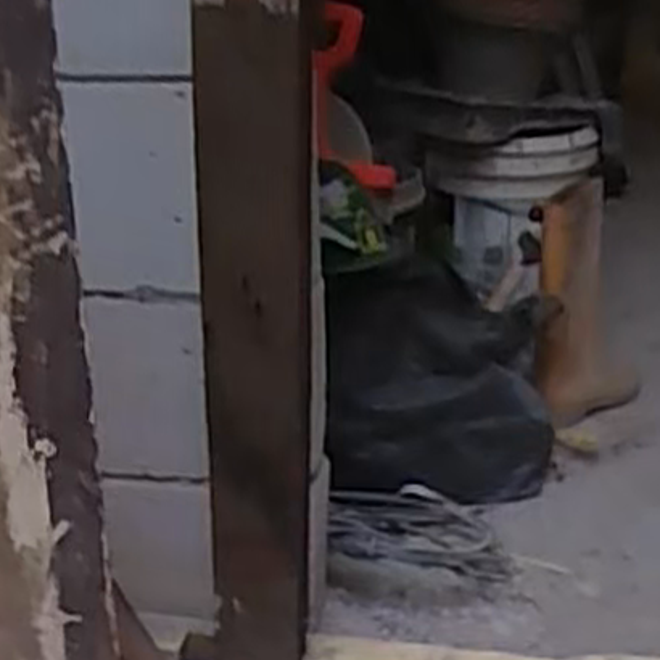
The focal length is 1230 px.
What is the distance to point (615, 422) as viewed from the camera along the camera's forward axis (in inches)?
71.87

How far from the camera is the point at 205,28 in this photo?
0.997m

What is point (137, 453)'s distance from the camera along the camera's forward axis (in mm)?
1251

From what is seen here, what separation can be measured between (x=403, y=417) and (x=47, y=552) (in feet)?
2.374

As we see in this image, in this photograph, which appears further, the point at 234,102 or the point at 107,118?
the point at 107,118

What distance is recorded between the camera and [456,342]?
159.7 cm

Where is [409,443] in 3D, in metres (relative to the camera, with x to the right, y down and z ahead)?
(0.101, 0.144, 1.559)

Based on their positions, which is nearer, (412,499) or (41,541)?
(41,541)

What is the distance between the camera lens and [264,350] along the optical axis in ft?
3.436

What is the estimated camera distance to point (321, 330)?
1199mm

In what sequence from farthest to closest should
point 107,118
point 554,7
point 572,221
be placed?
1. point 554,7
2. point 572,221
3. point 107,118

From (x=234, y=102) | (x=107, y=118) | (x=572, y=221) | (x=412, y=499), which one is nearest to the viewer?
(x=234, y=102)

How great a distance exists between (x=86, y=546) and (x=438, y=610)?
58.9cm

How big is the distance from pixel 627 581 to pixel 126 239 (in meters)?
0.725

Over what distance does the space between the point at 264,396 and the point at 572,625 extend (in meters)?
0.501

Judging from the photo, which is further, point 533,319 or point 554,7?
point 554,7

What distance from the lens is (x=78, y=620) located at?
2.933 feet

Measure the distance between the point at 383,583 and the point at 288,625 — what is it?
0.912 ft

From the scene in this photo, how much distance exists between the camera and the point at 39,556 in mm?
880

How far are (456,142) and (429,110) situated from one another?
6.9 cm

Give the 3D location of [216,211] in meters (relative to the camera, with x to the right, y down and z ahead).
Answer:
(-0.100, -0.103, 1.104)

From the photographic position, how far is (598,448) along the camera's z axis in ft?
5.748

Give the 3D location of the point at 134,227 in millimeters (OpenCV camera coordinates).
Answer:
(-184, -95, 1175)
